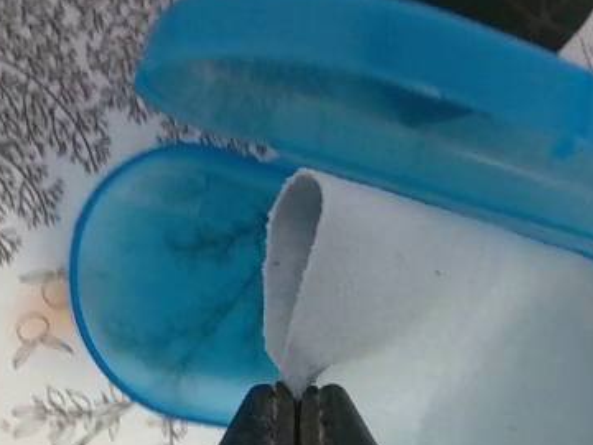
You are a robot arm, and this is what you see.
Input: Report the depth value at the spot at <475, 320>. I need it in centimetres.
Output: 11.7cm
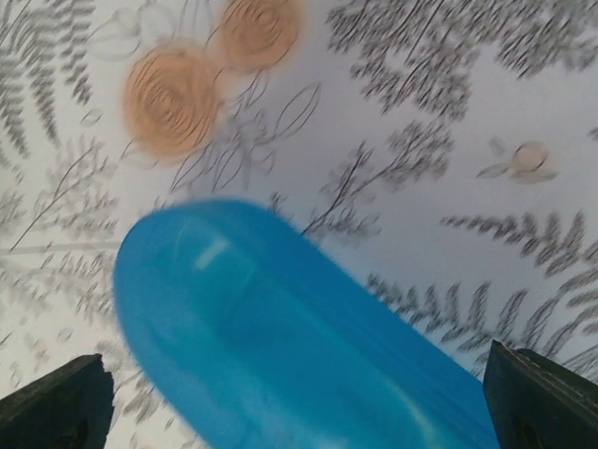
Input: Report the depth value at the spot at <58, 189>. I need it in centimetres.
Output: 17.1cm
